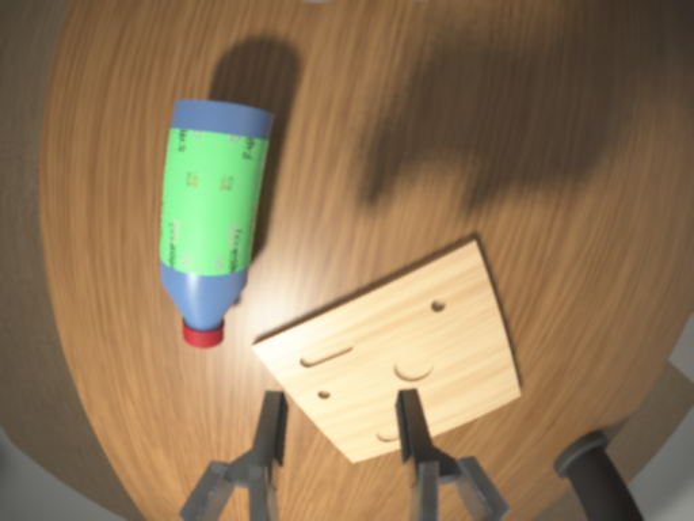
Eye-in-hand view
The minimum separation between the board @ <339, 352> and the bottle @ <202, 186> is 26 millimeters.
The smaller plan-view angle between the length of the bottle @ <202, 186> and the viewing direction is 11°.
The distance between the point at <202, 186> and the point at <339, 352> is 152 millimeters.
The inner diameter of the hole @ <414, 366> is 32 millimeters.
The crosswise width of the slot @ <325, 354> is 12 millimeters.
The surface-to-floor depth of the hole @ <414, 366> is 3 millimeters.
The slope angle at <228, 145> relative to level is 35°.
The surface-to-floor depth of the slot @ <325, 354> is 4 millimeters.
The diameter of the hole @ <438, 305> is 11 millimeters.
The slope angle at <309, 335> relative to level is 0°.
